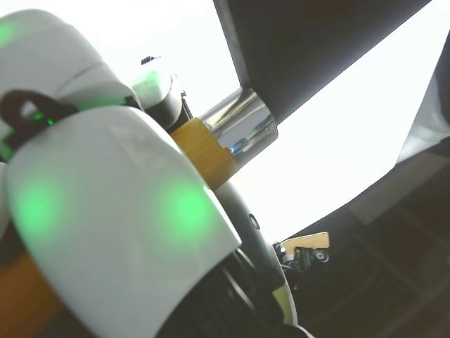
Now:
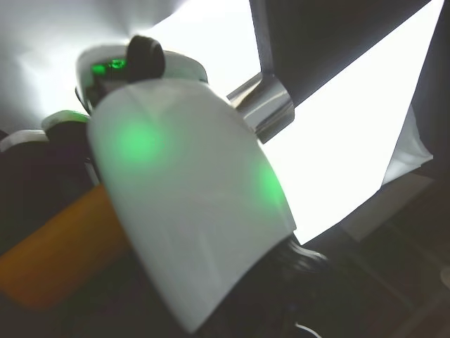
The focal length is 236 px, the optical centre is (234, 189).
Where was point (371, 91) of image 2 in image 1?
[391, 53]
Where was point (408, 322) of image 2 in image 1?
[413, 304]
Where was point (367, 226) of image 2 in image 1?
[376, 208]
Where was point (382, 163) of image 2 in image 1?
[397, 139]
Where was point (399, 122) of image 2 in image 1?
[419, 92]
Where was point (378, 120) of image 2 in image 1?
[396, 89]
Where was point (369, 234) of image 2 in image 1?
[378, 217]
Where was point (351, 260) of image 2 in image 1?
[359, 242]
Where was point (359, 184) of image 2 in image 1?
[371, 161]
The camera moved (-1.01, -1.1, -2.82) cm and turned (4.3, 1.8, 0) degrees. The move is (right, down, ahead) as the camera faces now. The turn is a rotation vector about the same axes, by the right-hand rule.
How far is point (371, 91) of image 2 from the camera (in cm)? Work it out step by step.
In image 1: (391, 53)
Lens distortion: too large to triangulate
Estimated depth ≈ 39.1 cm
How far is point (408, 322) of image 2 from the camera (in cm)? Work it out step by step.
In image 1: (413, 304)
Lens distortion: too large to triangulate
Estimated depth ≈ 160.5 cm
